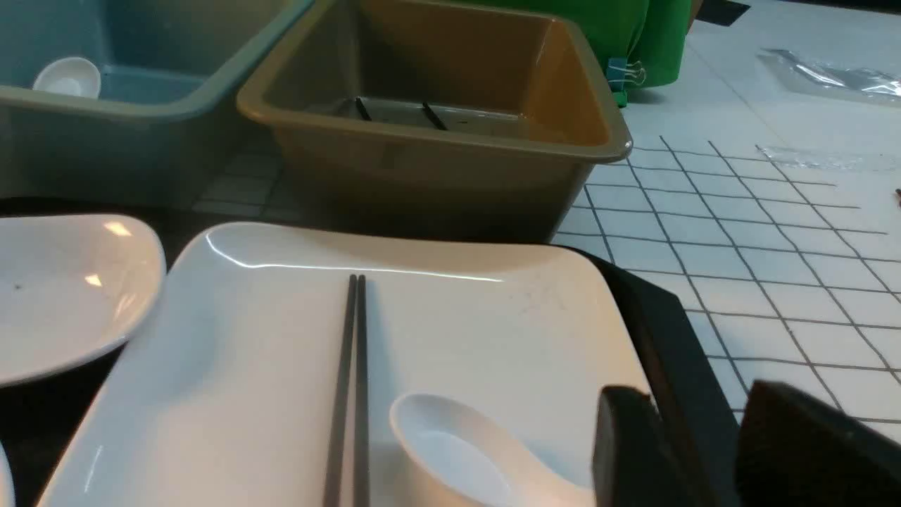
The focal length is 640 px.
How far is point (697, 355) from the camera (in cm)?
32.3
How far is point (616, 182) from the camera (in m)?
0.529
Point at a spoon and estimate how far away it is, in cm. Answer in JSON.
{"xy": [476, 469], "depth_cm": 27.8}
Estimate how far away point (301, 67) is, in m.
0.453
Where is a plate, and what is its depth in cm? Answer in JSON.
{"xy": [498, 335], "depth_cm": 35.1}
